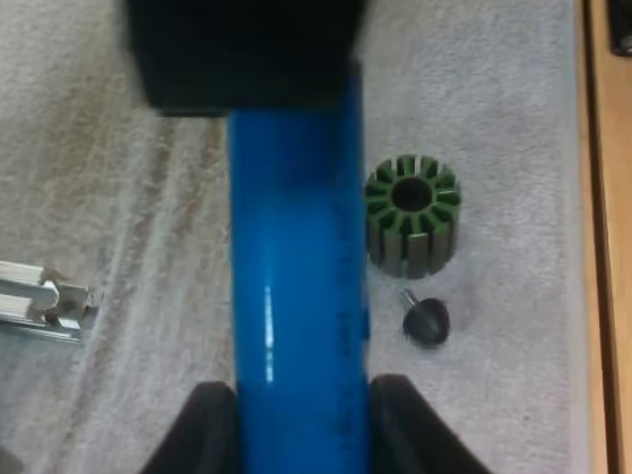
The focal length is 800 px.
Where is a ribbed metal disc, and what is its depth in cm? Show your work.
Location: (414, 194)
Endpoints: (412, 156), (412, 278)
Size in pixels = 278 - 156 = 122 px
Real size: about 5.3 cm
Distance from the camera = focal length * real size / size in pixels = 800 * 5.3 / 122 = 34.8 cm
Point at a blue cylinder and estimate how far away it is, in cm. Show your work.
Location: (296, 159)
Endpoints: (234, 289), (364, 285)
Size in pixels = sqrt((364 - 234)^2 + (289 - 285)^2) = 130 px
Real size: about 1.5 cm
Distance from the camera = focal length * real size / size in pixels = 800 * 1.5 / 130 = 9.2 cm
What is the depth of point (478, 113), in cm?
39.4
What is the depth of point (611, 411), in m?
0.315
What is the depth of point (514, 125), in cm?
38.8
